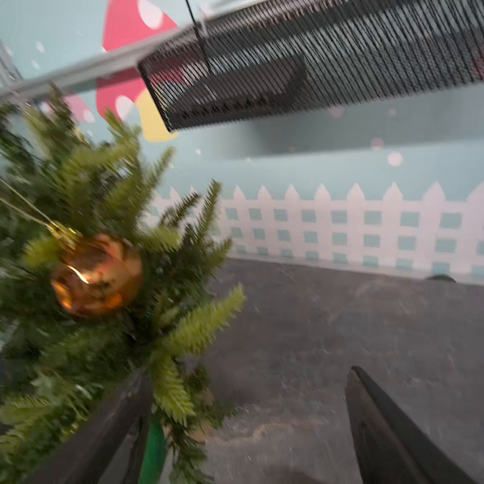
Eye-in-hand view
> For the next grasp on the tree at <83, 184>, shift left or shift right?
Relative to the gripper, the tree at <83, 184> is on the left.
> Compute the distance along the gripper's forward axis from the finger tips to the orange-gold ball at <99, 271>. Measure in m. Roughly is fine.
Only counting the approach direction, the orange-gold ball at <99, 271> is forward of the fingertip plane by 0.07m.
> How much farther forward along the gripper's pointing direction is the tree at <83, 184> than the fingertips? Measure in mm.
Moving straight along its axis, the tool tip reaches the level of the tree at <83, 184> after 105mm.
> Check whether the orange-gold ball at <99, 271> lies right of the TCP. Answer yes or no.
no
